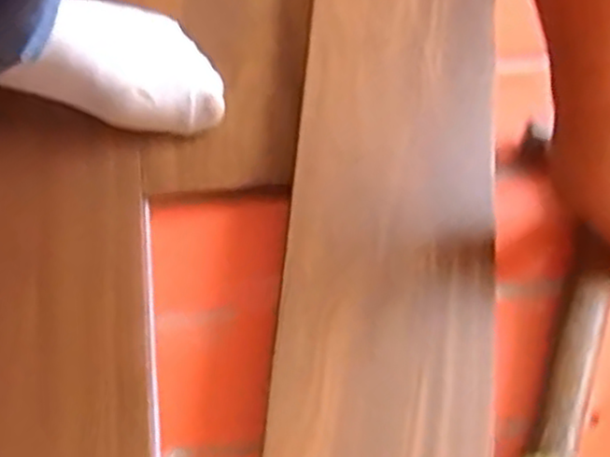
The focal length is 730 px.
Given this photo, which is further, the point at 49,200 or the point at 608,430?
the point at 49,200

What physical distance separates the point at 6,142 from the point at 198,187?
6.05 inches

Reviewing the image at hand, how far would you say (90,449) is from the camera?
0.47 metres

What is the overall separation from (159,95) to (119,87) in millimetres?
30

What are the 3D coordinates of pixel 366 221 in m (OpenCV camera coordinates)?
(0.043, -0.004, 0.527)

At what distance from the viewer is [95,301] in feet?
1.70

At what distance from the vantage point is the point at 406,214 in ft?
1.77

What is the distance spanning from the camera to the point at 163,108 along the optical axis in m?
0.56

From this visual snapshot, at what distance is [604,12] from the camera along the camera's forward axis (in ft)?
1.33

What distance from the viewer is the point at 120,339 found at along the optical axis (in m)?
0.50

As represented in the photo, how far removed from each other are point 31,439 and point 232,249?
192 millimetres

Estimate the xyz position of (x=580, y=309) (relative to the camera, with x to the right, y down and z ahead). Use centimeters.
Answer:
(19.0, 5.7, 51.4)

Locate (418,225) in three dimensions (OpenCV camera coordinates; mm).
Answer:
(81, -1, 539)

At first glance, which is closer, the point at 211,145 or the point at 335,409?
the point at 335,409

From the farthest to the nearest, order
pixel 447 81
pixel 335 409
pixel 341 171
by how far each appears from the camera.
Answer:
pixel 447 81 > pixel 341 171 > pixel 335 409

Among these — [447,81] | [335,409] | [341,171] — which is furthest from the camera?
[447,81]

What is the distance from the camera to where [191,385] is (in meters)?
0.50

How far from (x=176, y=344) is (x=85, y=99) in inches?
7.80

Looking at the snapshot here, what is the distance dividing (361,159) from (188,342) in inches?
7.30

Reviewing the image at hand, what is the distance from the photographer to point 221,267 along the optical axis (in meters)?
0.54

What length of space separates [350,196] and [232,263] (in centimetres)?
9.9

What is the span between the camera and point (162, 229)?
21.39 inches
